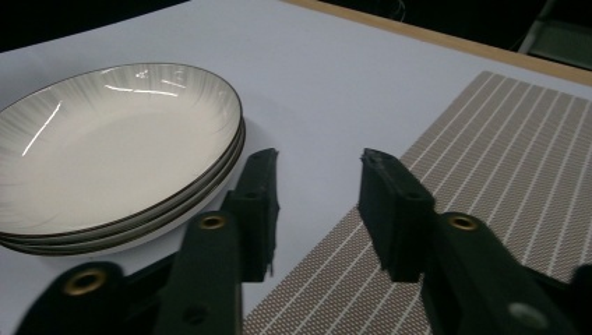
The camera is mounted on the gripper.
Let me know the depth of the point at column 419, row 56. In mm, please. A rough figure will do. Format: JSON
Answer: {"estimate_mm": 378}
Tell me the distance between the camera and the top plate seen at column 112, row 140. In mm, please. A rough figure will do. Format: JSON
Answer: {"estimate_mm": 255}
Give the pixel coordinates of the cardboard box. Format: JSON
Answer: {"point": null}
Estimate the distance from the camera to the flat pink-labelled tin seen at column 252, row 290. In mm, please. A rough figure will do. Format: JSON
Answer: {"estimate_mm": null}
